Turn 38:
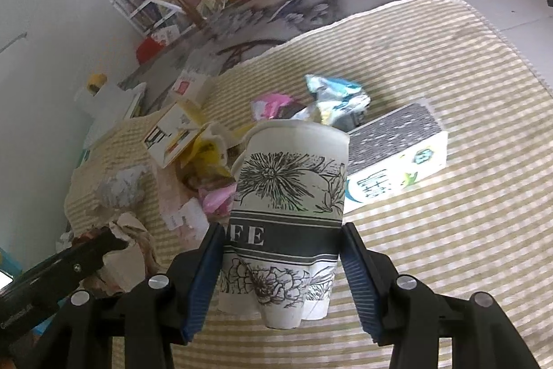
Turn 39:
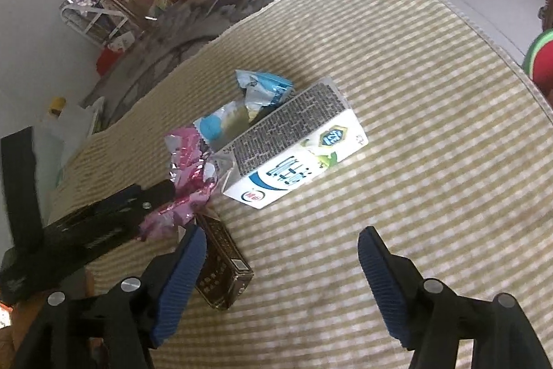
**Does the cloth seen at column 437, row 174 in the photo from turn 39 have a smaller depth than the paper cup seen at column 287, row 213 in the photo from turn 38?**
No.

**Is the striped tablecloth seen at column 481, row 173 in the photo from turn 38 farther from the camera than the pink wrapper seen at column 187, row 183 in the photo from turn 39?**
No.

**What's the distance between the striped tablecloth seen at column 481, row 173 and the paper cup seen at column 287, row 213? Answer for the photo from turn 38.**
18.1 centimetres.

